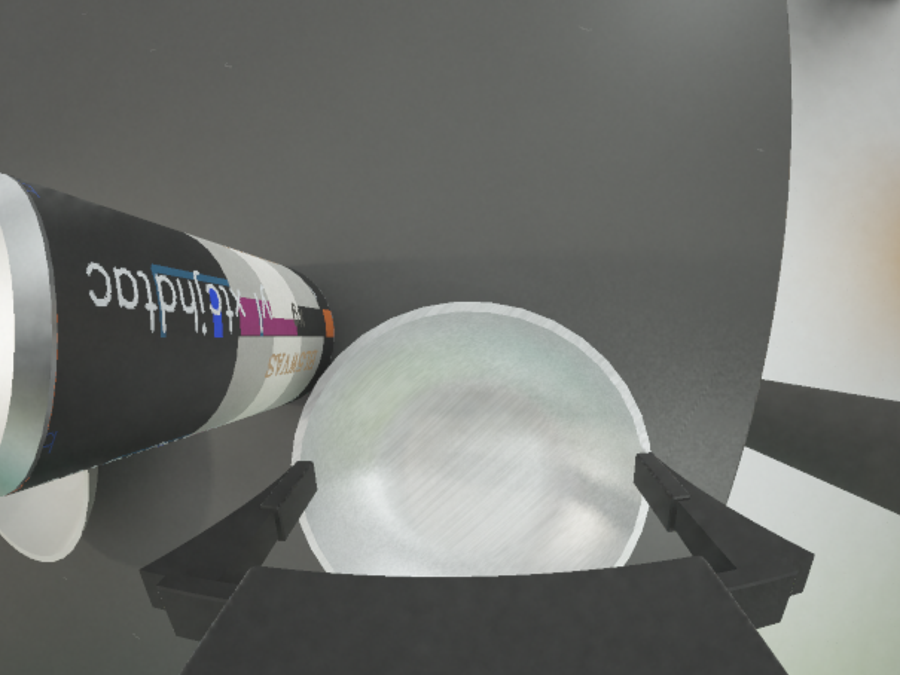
Relative distance to fingertips: is the bowl at (472, 449) or the surface at (342, 341) closer?
a. the bowl at (472, 449) b. the surface at (342, 341)
Answer: a. the bowl at (472, 449)
In a straight line, how far is the can from the fingertips?
a. 41 millimeters b. 106 millimeters c. 66 millimeters
Answer: b. 106 millimeters
The surface at (618, 173): how far in front of the fingers, along the direction the hand points?
a. 44 millimeters b. 12 millimeters c. 23 millimeters
Answer: a. 44 millimeters
For the TCP to reach the surface at (554, 146), what translation is needed in the TCP frame?
a. left 30 millimeters, up 108 millimeters and forward 47 millimeters b. right 30 millimeters, up 108 millimeters and forward 47 millimeters c. right 30 millimeters, down 108 millimeters and forward 47 millimeters d. left 30 millimeters, down 108 millimeters and forward 47 millimeters
Answer: b. right 30 millimeters, up 108 millimeters and forward 47 millimeters
